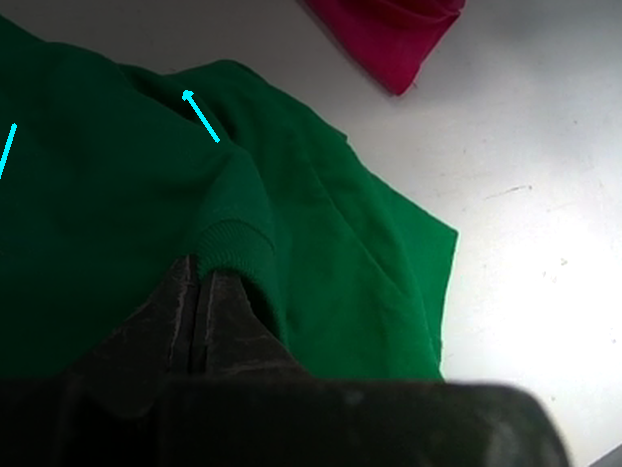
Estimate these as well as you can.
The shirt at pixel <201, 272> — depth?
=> 0.133 meters
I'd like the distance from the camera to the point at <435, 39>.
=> 0.378 meters
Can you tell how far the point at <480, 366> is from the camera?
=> 0.346 meters
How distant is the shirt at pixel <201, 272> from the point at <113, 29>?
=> 0.186 meters
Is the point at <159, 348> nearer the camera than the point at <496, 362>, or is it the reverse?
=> The point at <159, 348>
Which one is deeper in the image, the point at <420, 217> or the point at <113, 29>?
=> The point at <420, 217>
